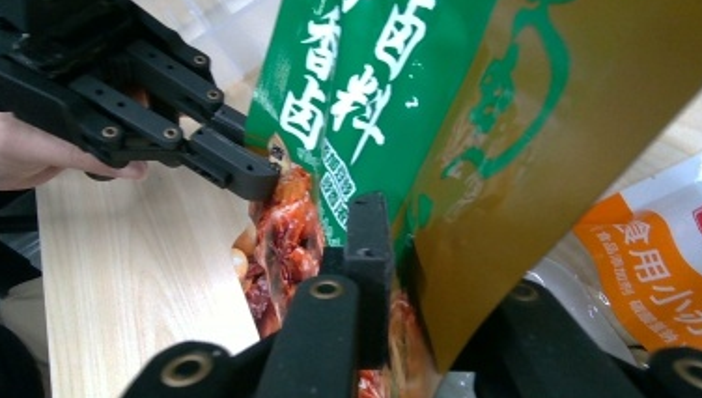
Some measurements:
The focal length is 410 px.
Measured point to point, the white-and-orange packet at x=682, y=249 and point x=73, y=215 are 36 centimeters apart.
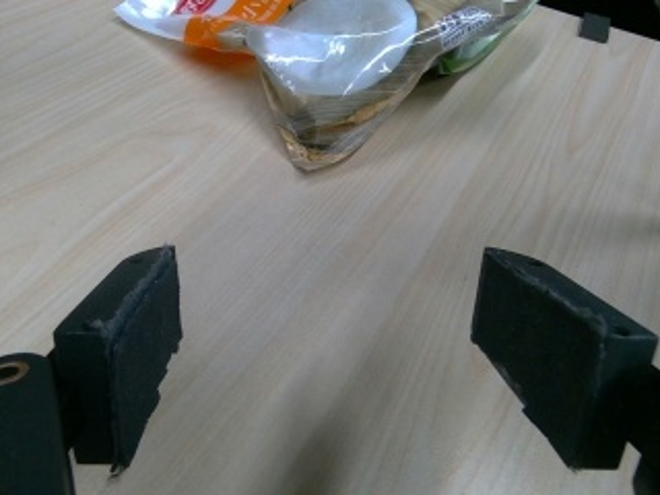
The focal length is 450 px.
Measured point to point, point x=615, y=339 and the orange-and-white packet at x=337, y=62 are 19 centimeters apart.
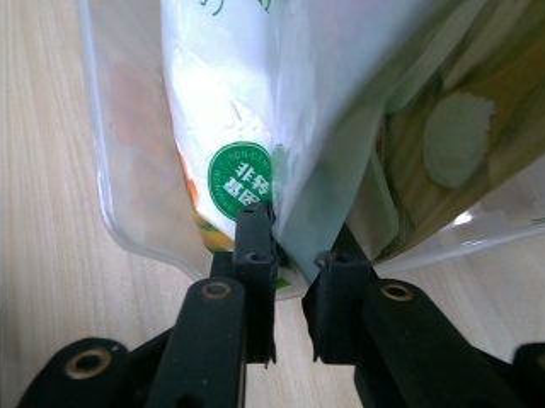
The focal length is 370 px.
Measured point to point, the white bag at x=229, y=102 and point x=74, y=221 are 13 centimeters apart.
